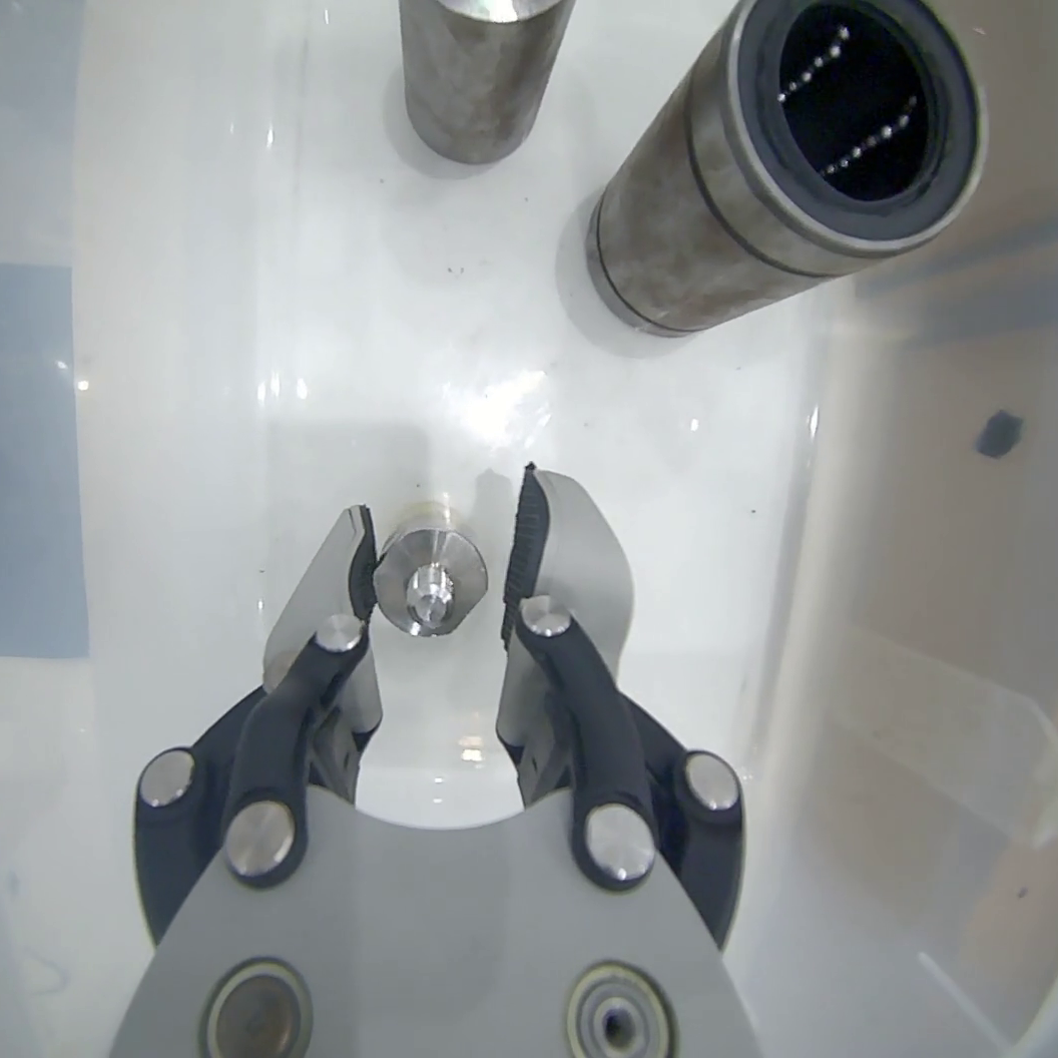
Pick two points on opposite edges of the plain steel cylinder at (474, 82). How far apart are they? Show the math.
Actual size ≈ 3.4 cm
Endpoints: (404, 82), (547, 82)
Size in the image = 547 - 404 = 143 px
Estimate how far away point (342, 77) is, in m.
0.128
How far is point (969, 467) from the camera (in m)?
0.102
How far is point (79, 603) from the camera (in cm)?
14.4
